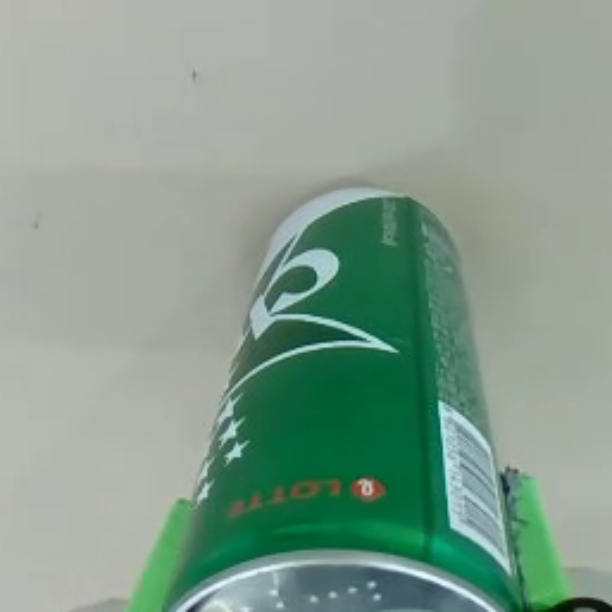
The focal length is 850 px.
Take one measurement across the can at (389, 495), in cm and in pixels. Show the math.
True span ~ 4.4 cm
Endpoints: (211, 447), (507, 528)
Span in pixels = sqrt((507 - 211)**2 + (528 - 447)**2) = 307 px
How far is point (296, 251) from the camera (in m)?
0.17
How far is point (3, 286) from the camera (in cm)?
22.8
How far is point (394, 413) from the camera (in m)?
0.12
